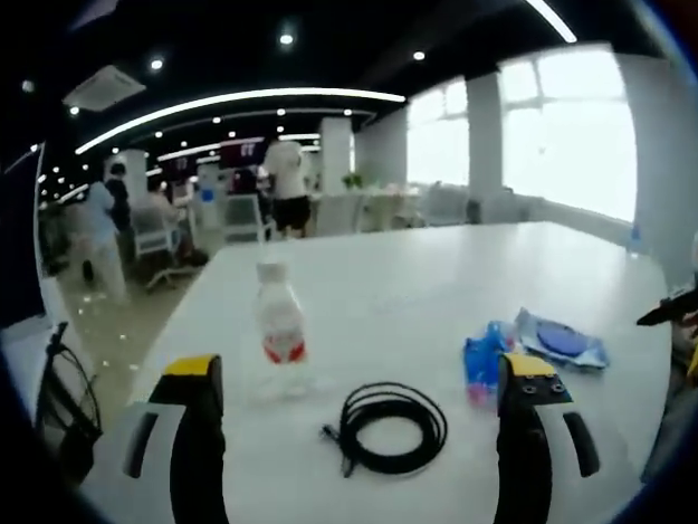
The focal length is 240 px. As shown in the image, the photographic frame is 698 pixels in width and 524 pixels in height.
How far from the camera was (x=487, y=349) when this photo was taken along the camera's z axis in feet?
0.936

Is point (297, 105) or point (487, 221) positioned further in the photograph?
point (297, 105)

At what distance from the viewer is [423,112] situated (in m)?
3.473

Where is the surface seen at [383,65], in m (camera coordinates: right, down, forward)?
(0.517, -3.120, 2.777)

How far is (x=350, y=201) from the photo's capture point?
5.435 feet

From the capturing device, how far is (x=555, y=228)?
1.221 meters

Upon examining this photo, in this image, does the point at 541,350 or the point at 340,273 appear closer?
the point at 541,350

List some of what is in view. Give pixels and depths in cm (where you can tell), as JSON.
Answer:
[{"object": "clear water bottle", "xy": [279, 331]}, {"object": "white table", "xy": [427, 269], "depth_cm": 63.0}, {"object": "wipes pack", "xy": [561, 340]}, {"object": "blue packet", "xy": [480, 359], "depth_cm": 27.7}, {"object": "coiled black cable", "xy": [388, 426]}]

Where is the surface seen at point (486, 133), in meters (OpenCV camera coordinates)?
(1.749, -1.646, 2.335)

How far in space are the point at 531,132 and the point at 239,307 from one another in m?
2.971

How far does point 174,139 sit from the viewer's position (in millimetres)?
3937

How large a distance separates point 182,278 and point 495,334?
317.5 centimetres

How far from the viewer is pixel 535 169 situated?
71.86 inches

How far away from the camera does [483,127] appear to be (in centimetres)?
235.4

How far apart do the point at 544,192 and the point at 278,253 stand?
2.599m

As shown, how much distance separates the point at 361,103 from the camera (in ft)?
15.037

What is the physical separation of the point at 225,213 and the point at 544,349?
2456 millimetres
